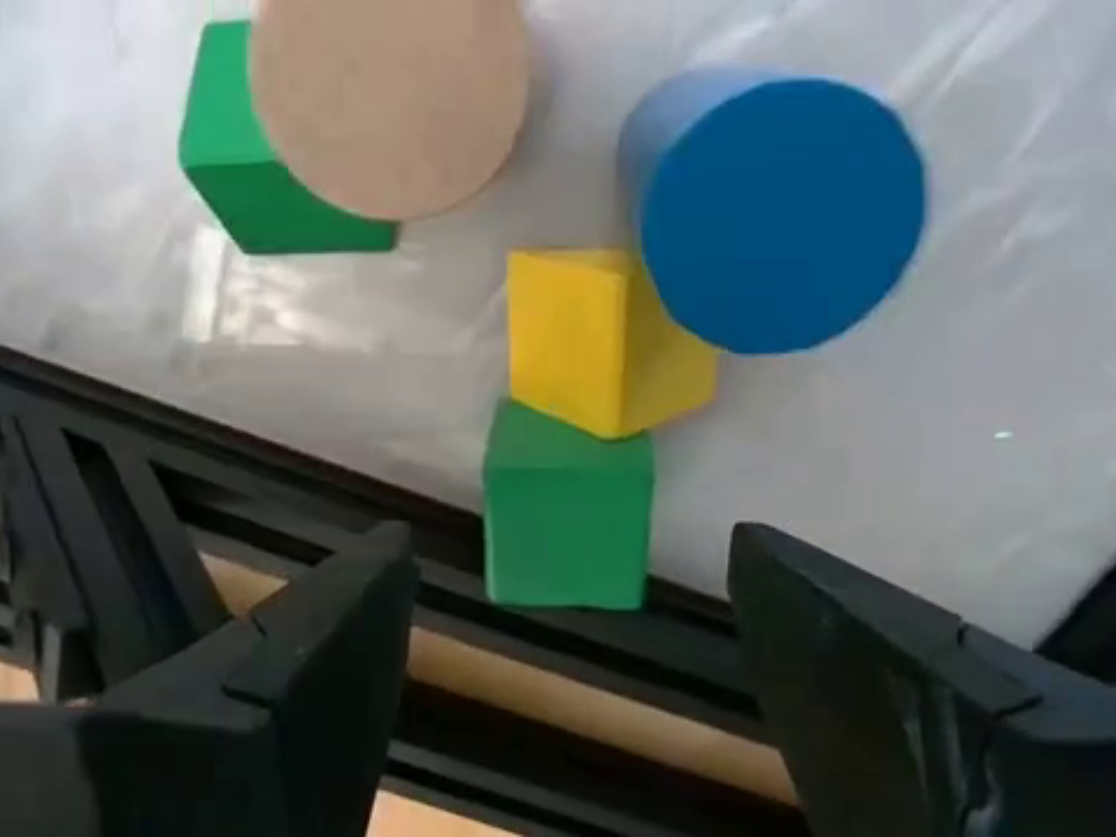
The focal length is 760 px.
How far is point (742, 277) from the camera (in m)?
0.083
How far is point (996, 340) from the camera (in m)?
0.144
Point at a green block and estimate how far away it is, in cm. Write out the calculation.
Pixel: (570, 480)
Endpoints: (565, 604), (569, 425)
Apparent size = √((569 - 565)² + (604 - 425)²) = 179 px
Physical size ≈ 3.2 cm
Depth = focal length · physical size / apparent size = 760 · 3.2 / 179 = 13.6 cm
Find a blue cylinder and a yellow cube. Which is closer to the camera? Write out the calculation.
Blue cylinder: pixel (770, 166), depth ≈ 7.8 cm
Yellow cube: pixel (610, 368), depth ≈ 12.8 cm
Depths: 7.8 < 12.8
Answer: blue cylinder
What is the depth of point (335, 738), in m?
0.074
